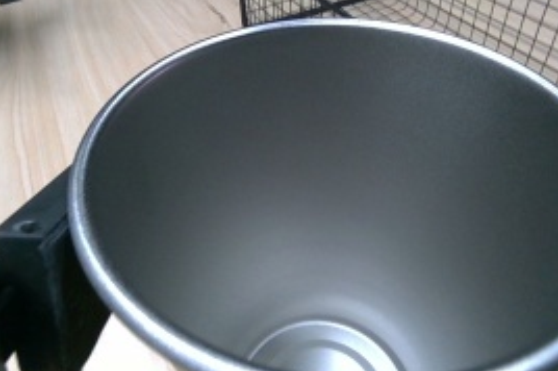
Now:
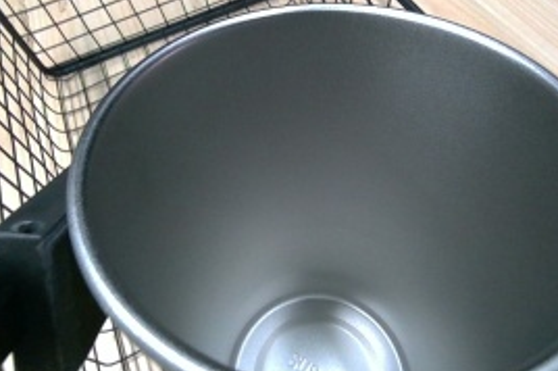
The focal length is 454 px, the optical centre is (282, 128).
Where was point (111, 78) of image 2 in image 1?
hidden
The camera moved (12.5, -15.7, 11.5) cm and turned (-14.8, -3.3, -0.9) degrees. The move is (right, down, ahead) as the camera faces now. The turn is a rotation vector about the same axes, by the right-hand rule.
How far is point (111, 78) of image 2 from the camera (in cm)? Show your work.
Same point in image 1: hidden, so can't triangulate
Estimated depth ≈ 24.7 cm
